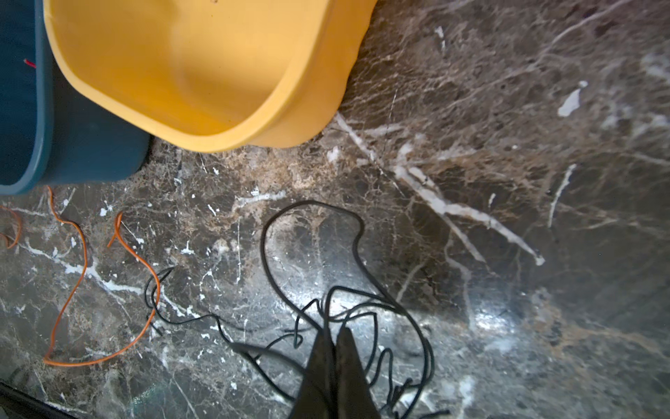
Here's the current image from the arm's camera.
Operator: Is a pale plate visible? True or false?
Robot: false
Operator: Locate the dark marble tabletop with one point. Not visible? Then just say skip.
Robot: <507, 145>
